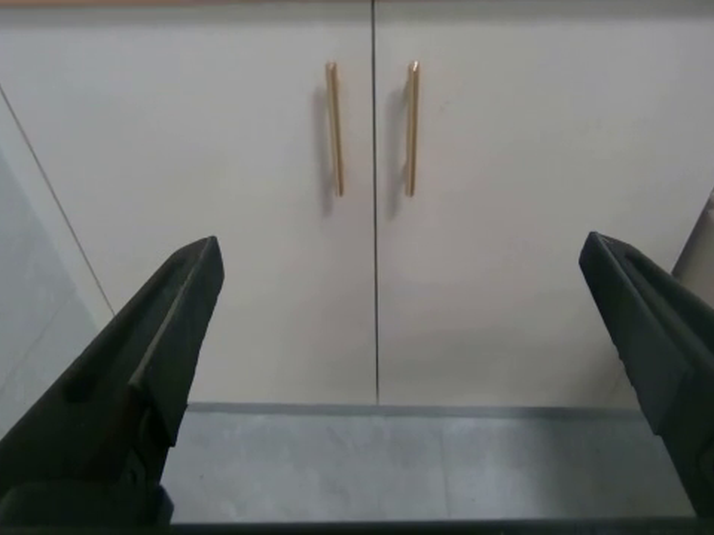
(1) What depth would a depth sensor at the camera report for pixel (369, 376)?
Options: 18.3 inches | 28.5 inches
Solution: 28.5 inches
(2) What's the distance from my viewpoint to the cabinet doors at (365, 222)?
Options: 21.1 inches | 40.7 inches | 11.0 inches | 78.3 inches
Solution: 21.1 inches
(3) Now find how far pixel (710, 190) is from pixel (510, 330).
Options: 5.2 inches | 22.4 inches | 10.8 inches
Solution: 10.8 inches
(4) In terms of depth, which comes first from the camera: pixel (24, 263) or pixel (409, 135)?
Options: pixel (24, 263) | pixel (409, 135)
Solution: pixel (409, 135)
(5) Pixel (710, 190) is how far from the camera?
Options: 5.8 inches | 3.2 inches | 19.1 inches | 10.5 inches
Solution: 19.1 inches
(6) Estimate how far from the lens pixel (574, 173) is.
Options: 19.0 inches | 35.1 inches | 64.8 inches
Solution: 19.0 inches
